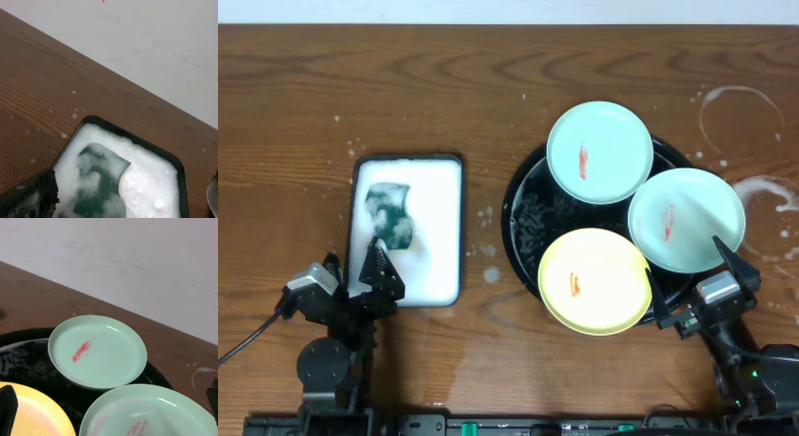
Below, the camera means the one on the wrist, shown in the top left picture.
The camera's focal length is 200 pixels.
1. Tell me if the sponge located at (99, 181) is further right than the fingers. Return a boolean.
False
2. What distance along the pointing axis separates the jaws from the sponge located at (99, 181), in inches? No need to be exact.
4 in.
